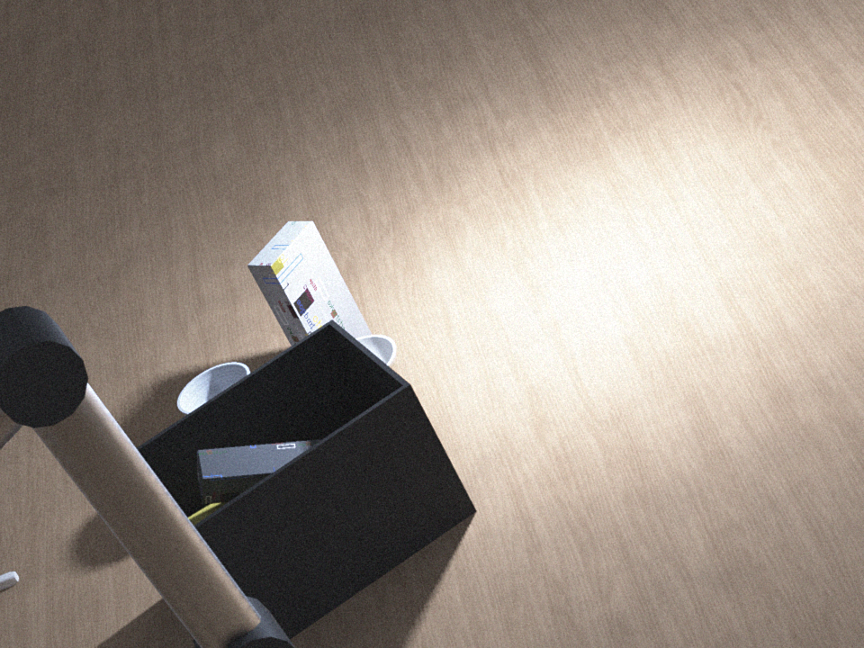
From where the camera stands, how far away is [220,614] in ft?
6.623

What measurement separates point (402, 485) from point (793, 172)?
0.646 m

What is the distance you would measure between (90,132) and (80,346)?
0.657m

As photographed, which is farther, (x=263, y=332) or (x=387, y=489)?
(x=263, y=332)

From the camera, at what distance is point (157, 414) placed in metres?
2.830

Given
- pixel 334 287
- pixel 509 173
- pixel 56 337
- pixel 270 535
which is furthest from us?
pixel 509 173

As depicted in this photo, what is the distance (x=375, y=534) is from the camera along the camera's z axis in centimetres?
235.5

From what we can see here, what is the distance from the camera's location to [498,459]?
2458 mm

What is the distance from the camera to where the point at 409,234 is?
2937 mm

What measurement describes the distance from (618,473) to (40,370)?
0.708m

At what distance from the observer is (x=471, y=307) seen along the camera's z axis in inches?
107.53

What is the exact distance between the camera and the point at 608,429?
7.938 feet

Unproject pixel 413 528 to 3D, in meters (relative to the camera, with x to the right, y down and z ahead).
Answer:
(-0.019, 0.207, 2.372)

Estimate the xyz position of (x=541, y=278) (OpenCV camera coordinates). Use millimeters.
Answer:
(127, -53, 2719)

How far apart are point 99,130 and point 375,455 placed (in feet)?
4.719

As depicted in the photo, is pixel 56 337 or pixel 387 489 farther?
pixel 387 489

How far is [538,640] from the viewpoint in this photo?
7.191 ft
